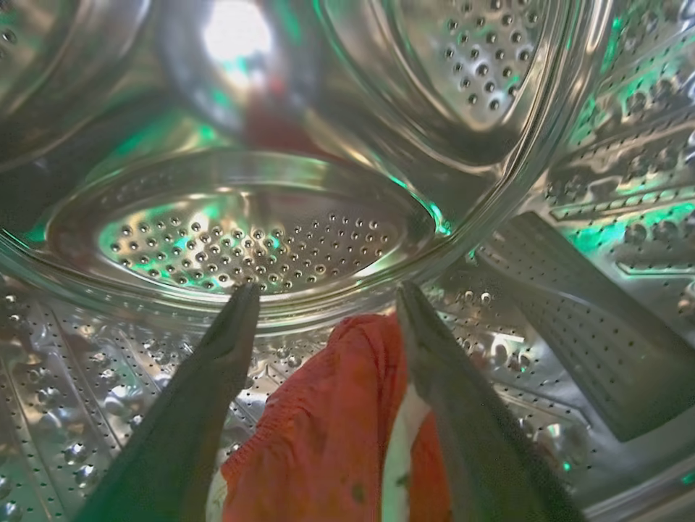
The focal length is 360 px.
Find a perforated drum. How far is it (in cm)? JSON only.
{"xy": [254, 246], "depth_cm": 33.8}
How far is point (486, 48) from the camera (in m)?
0.26
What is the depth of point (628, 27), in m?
0.22
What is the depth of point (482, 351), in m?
0.27
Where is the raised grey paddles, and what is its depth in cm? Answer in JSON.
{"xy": [601, 341], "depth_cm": 18.8}
